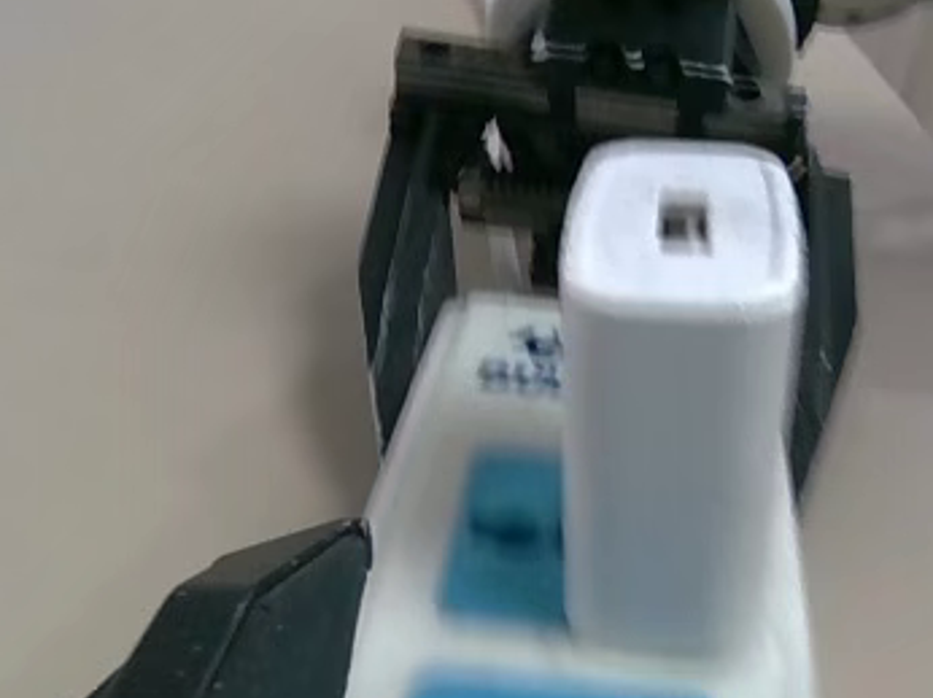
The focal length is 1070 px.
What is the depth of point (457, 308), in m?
0.180
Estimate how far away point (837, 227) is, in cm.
20.2
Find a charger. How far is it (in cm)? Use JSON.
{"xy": [680, 370], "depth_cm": 10.7}
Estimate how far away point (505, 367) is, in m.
0.167
